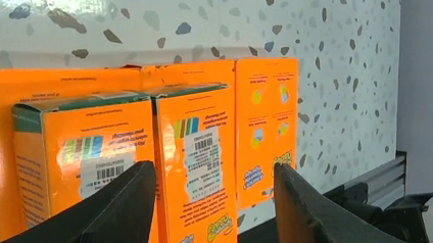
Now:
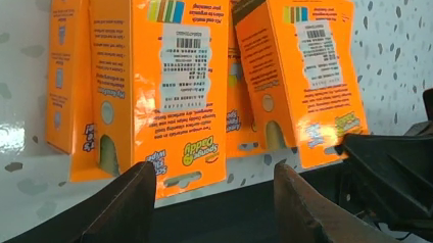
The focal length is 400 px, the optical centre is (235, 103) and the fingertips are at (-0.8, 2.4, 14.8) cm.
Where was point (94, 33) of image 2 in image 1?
[17, 166]
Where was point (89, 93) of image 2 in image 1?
[18, 221]
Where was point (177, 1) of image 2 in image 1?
[94, 137]
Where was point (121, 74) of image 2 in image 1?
[41, 213]
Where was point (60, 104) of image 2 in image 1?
out of view
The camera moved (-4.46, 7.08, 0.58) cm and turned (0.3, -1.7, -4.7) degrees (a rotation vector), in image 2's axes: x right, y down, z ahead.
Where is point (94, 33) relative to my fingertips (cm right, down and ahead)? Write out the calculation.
Same point in image 1: (17, 166)
Lens distortion: small
Without the rotation = (17, 166) rotated by (-0.3, 1.7, 4.7) degrees = (28, 150)
Disparity in y = 150 - 33 = 117 px
Pixels from centre = 150 - 103 = 47 px
Depth = (focal length · move down - pixels from centre · move ahead) / disparity = (400 · 7.08 - 47 · 0.58) / 117 = (2832 - 27.26) / 117 = 2804.74 / 117 = 24.0 cm
Right of the camera = (x - centre x) · depth / focal length = (94 - 235) · 24.0 / 400 = -8.5 cm
Down from the camera = (y - centre y) · depth / focal length = (33 - 103) · 24.0 / 400 = -4.2 cm
From the fingertips = (right, down, depth) - fingertips = (-8.5, -4.2, 24.0) - (-0.8, 2.4, 14.8) = (-7.7, -6.6, 9.2) cm
Between the fingers? no
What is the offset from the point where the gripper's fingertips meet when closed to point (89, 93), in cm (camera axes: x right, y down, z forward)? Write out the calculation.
Same point in image 1: (18, 221)
Lens distortion: small
Without the rotation = (18, 221) rotated by (-0.3, 1.7, 4.7) degrees = (24, 204)
Disparity in y = 204 - 93 = 111 px
Pixels from centre = 204 - 103 = 101 px
Depth = (focal length · move down - pixels from centre · move ahead) / disparity = (400 · 7.08 - 101 · 0.58) / 111 = (2832 - 58.58) / 111 = 2773.42 / 111 = 25.0 cm
Right of the camera = (x - centre x) · depth / focal length = (89 - 235) · 25.0 / 400 = -9.1 cm
Down from the camera = (y - centre y) · depth / focal length = (93 - 103) · 25.0 / 400 = -0.6 cm
From the fingertips = (right, down, depth) - fingertips = (-9.1, -0.6, 25.0) - (-0.8, 2.4, 14.8) = (-8.3, -3.0, 10.2) cm
Between the fingers? no
